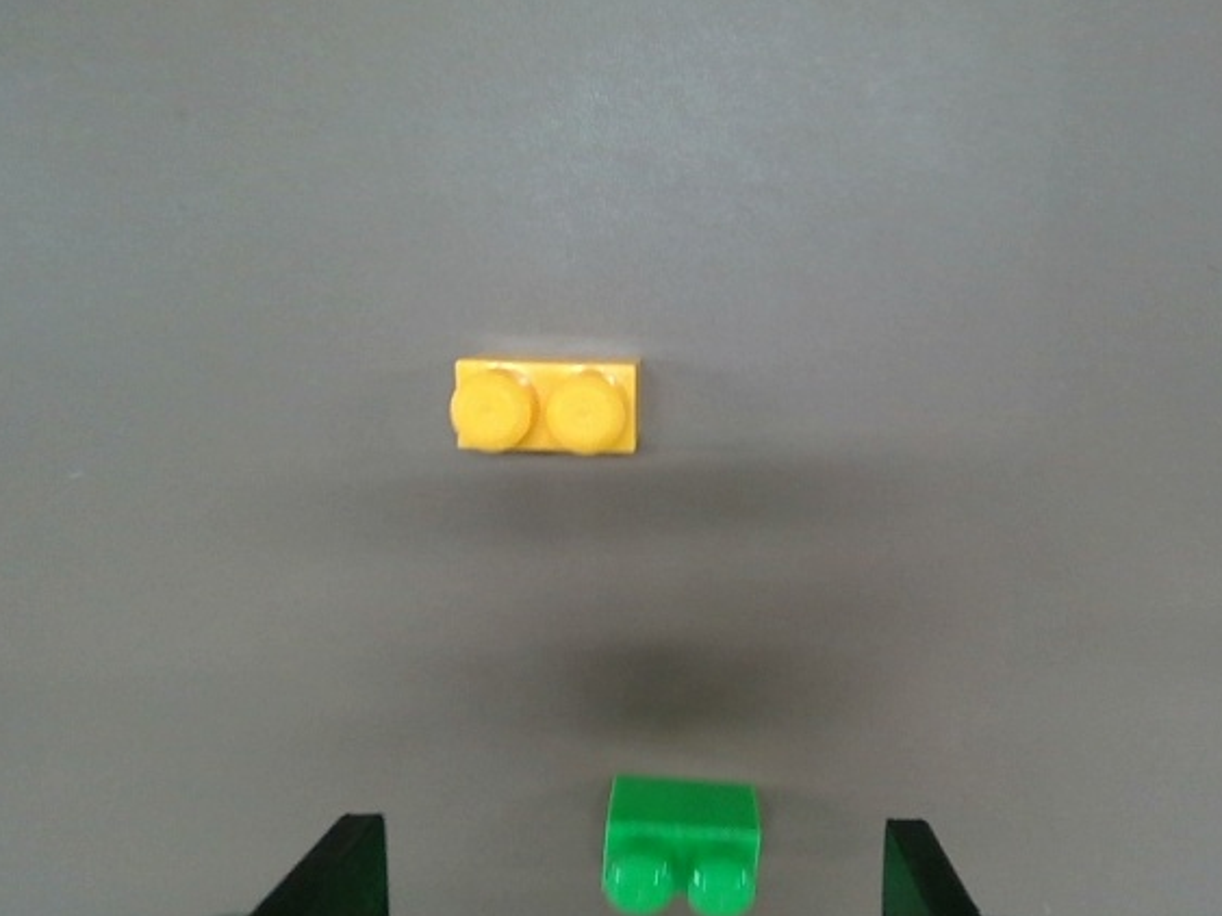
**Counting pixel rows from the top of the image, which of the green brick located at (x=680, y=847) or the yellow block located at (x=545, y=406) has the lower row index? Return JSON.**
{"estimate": "the yellow block"}

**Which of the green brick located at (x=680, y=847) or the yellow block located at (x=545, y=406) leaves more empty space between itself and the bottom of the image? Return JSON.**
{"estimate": "the yellow block"}

